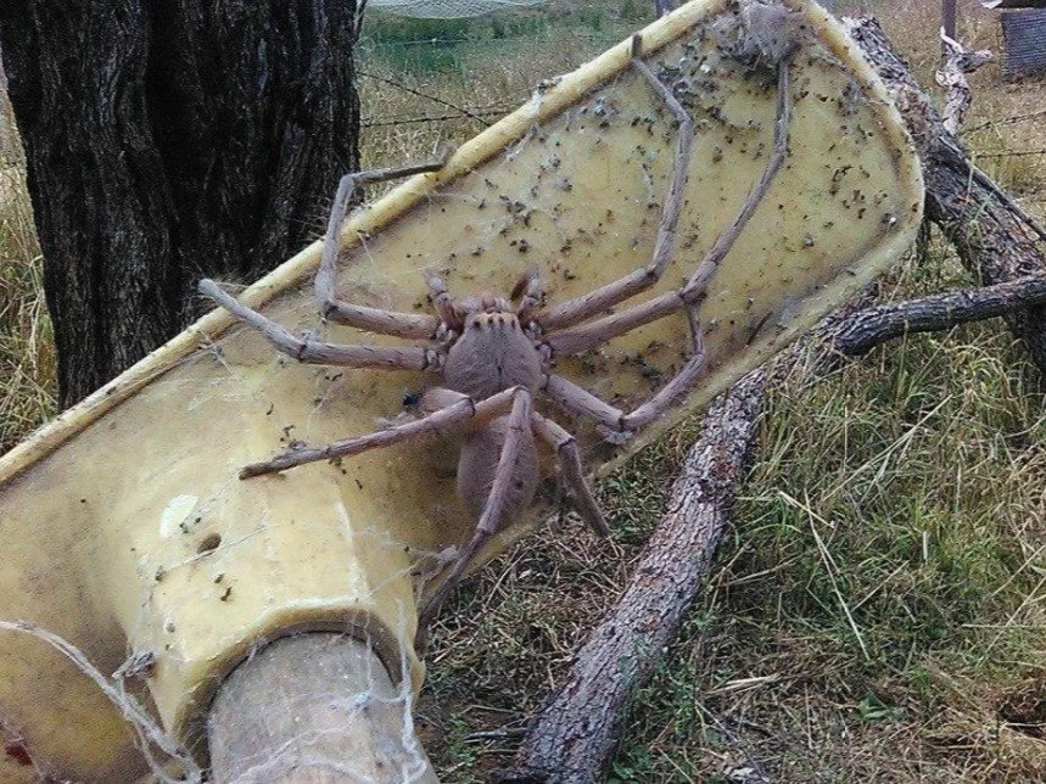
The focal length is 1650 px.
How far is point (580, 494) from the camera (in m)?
0.449
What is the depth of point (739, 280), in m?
0.465
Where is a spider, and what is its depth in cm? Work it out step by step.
Position in the image: (512, 356)
Edges: (244, 477), (784, 156)
Size in the image = √((784 − 244)² + (477 − 156)²) = 628 px
Physical size ≈ 16.5 cm
Depth = focal length × physical size ÷ size in the image = 1650 × 16.5 ÷ 628 = 43.4 cm
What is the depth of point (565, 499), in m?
0.453
